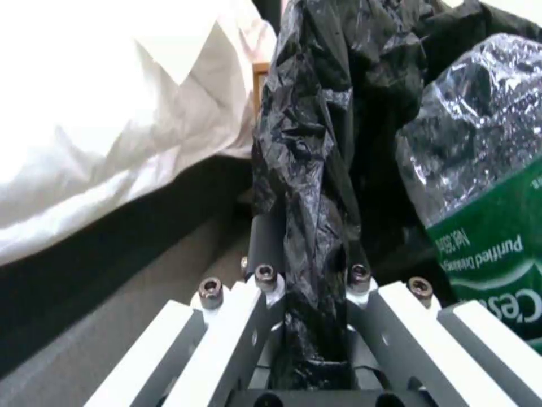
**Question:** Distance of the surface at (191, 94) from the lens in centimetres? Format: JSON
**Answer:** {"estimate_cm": 45}

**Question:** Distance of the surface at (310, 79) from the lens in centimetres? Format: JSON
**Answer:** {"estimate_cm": 12}

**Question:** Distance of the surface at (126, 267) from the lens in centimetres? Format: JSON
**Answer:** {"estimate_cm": 47}

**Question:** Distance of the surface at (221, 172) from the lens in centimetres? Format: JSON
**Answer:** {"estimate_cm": 64}

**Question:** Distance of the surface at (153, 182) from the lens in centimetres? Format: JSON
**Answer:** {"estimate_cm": 43}

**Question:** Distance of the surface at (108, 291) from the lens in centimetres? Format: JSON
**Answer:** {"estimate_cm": 45}

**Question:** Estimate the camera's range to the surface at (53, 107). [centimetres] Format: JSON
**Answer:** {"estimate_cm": 30}

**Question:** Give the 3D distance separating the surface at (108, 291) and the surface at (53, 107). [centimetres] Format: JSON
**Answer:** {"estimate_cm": 24}

